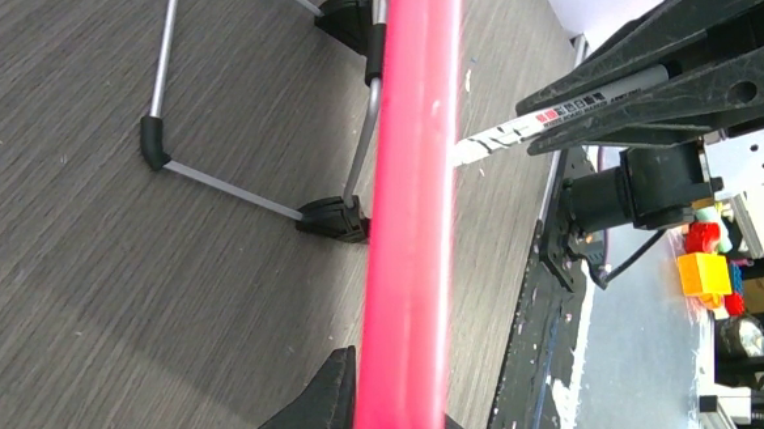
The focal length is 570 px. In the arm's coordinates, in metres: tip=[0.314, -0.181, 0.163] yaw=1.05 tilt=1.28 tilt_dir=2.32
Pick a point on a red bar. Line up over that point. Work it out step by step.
Red bar: at (406, 338)
Where the gripper would land: (131, 403)
Gap right in the image ≈ -0.054 m, after correcting for the viewing angle (in raw pixels, the point is right of the landing spot)
Gap up in the image ≈ -0.011 m, after correcting for the viewing angle (in raw pixels, the point is above the landing spot)
Image right, in the arm's axes = (cos(yaw), sin(yaw)) = (cos(1.05), sin(1.05)) = (0.498, 0.867)
Image up, in the arm's axes = (-sin(yaw), cos(yaw)) = (-0.867, 0.498)
Move = gap right * image right + gap up * image up = -0.054 * (0.498, 0.867) + (-0.011) * (-0.867, 0.498) = (-0.017, -0.052) m
Target = tip + move = (0.314, -0.181) + (-0.017, -0.052) = (0.297, -0.233) m
Length of the move = sqrt((-0.017)^2 + (-0.052)^2) = 0.055 m
Lined up before the move (within 0.02 m)? 0.055 >= 0.02, so no
